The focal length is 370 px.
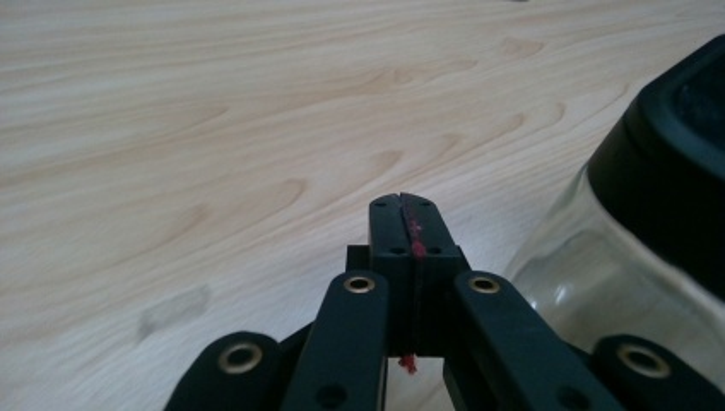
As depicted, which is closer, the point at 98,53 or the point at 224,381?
the point at 224,381

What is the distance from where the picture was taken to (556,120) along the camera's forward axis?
0.698 ft

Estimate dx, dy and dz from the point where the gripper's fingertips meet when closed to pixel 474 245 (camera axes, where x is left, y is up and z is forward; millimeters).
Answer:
(-36, -9, 38)

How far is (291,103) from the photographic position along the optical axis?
198mm

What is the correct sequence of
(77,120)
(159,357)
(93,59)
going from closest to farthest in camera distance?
(159,357), (77,120), (93,59)

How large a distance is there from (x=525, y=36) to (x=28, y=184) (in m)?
0.311

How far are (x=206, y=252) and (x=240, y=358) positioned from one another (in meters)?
0.089

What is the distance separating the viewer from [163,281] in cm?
12.9

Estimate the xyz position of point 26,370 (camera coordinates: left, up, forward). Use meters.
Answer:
(0.098, -0.048, 0.108)

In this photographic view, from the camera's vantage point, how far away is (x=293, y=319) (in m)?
0.125

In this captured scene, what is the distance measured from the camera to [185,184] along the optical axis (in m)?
0.157

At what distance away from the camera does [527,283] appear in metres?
0.140

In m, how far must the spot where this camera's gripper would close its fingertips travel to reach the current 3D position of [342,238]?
0.039

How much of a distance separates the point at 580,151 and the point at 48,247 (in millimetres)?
242

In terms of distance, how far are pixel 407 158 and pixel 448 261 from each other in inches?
4.16

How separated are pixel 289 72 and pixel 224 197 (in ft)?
0.320

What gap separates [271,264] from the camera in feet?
0.450

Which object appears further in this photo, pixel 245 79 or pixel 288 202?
pixel 245 79

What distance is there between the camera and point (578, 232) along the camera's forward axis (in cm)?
15.3

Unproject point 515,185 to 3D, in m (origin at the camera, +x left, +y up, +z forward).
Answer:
(-0.072, 0.010, 0.176)

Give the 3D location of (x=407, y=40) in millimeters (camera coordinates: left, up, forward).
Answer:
(-31, 114, 255)

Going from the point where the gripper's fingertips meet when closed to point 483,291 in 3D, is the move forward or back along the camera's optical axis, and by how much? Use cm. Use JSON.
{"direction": "back", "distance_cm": 4.3}

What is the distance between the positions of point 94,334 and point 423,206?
0.110m

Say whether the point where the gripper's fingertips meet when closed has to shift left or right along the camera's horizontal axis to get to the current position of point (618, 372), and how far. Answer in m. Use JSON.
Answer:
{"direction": "right", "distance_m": 0.027}

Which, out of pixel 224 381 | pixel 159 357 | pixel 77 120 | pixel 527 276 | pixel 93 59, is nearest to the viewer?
pixel 224 381

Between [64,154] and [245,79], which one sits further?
[245,79]

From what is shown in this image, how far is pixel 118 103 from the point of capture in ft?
0.606
